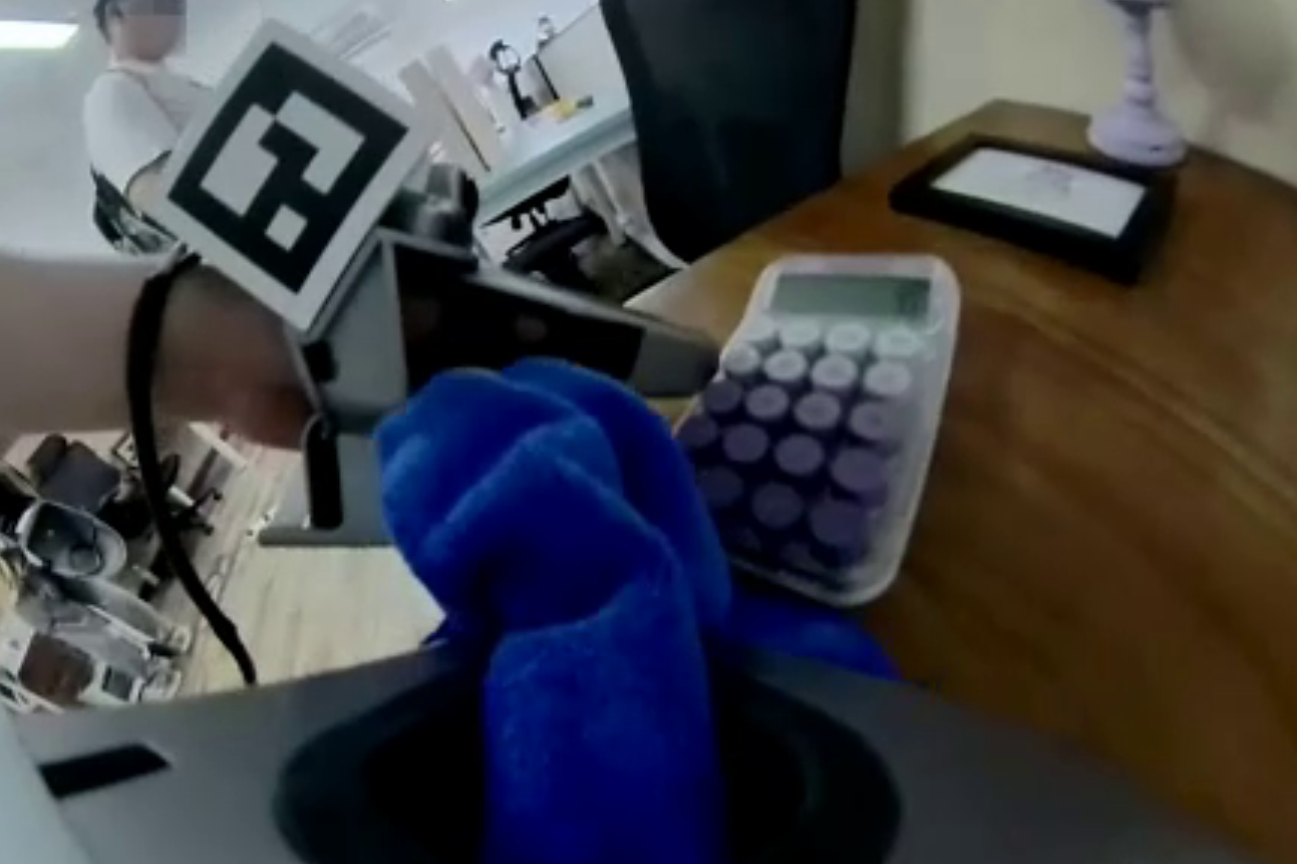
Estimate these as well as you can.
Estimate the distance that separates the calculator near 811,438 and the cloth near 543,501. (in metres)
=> 0.11m
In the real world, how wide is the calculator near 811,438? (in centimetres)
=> 9cm
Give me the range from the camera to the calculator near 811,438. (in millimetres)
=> 149mm
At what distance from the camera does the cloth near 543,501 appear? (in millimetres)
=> 82mm
